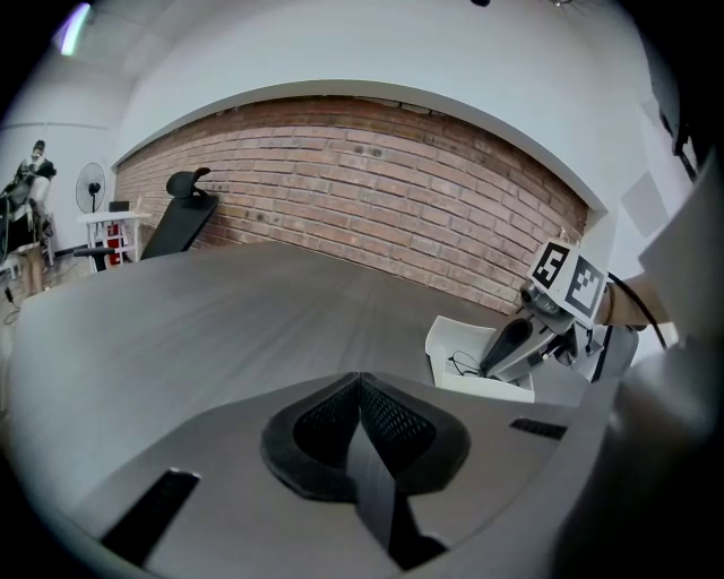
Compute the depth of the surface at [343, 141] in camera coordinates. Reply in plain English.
The surface at [343, 141] lies at roughly 0.553 m from the camera.

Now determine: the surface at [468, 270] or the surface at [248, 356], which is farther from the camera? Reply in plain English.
Comparing how far the surface at [468, 270] and the surface at [248, 356] are from the camera, the farther is the surface at [468, 270].

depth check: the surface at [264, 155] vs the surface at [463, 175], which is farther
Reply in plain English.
Ranking the surface at [264, 155] and the surface at [463, 175] by depth, the farther comes out as the surface at [264, 155].

